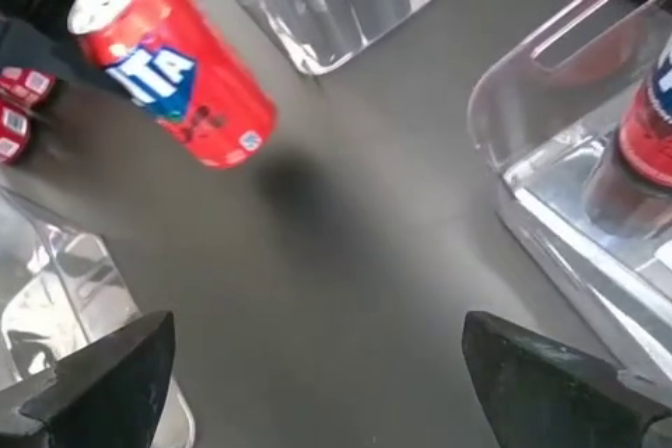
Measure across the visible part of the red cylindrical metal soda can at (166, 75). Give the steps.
True span ≈ 5.7 cm
Endpoints: (139, 104), (211, 29)
Span in pixels = sqrt((211 - 139)^2 + (104 - 29)^2) = 104 px
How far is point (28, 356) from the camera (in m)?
0.425
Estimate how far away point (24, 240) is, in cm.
40.0
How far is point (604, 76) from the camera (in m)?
0.244
